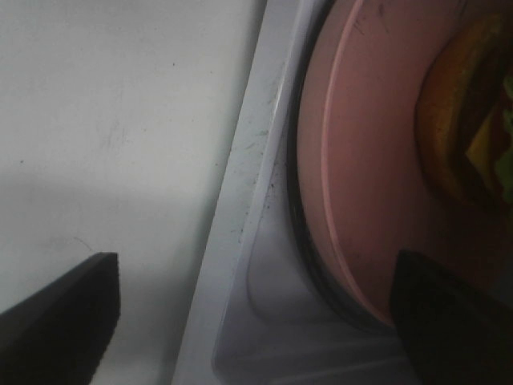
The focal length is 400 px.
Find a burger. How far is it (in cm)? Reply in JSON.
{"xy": [463, 119], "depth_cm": 19.9}
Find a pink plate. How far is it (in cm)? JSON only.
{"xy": [369, 204], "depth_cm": 21.4}
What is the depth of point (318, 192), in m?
0.158
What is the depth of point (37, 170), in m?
0.175
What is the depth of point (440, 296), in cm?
9.5
